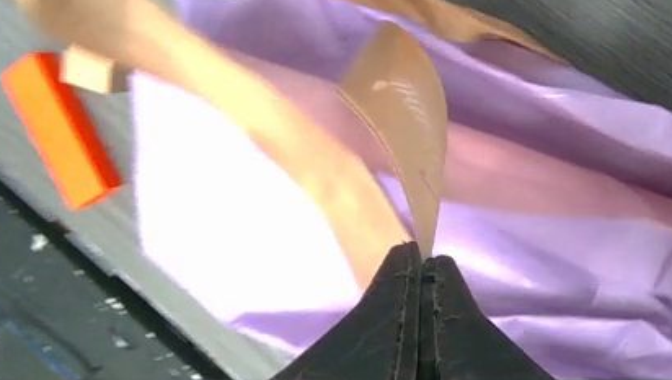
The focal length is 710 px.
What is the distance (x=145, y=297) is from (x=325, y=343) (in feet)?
1.01

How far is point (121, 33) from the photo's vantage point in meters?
0.19

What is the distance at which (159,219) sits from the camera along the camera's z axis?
318mm

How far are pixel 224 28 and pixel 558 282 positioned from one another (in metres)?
0.16

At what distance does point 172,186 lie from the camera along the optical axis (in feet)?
1.01

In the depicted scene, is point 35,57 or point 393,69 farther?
point 35,57

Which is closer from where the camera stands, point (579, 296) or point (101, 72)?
point (579, 296)

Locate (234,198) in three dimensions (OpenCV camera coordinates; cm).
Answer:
(-4.0, 0.3, 29.5)

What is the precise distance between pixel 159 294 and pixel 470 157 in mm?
215

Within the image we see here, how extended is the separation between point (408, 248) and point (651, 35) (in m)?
0.16

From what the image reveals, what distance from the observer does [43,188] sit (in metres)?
0.40

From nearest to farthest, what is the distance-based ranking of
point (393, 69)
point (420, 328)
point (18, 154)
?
point (420, 328) < point (393, 69) < point (18, 154)

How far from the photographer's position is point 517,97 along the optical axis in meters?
0.21

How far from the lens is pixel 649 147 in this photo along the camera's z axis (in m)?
0.19

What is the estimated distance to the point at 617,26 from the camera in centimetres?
25.2

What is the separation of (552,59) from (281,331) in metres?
0.15

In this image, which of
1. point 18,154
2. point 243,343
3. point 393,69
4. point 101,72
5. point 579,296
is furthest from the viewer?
point 18,154

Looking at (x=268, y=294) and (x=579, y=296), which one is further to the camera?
(x=268, y=294)

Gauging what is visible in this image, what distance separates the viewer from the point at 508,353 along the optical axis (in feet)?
0.29

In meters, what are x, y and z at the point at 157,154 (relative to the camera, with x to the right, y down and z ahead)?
(-0.072, -0.015, 0.305)

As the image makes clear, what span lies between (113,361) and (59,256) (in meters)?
0.06

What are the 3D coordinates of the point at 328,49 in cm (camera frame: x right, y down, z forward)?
(-0.2, -5.4, 27.3)

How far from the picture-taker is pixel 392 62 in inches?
6.88
